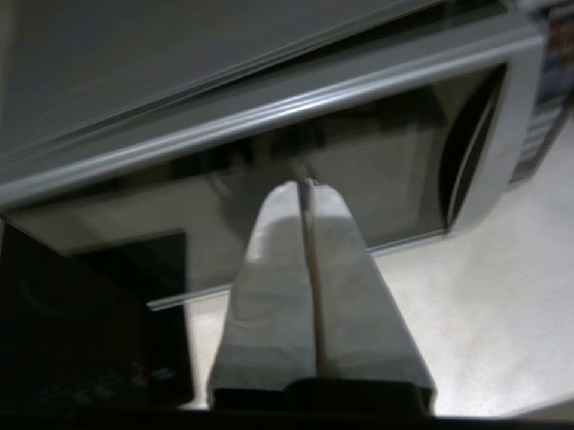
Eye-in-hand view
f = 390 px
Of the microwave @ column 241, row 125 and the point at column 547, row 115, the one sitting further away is the point at column 547, row 115.
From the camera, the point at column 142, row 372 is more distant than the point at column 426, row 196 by 84 mm.
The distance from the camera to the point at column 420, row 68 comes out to 234 mm.
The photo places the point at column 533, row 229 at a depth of 449 mm.
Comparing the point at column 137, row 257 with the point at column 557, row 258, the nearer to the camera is the point at column 137, row 257.
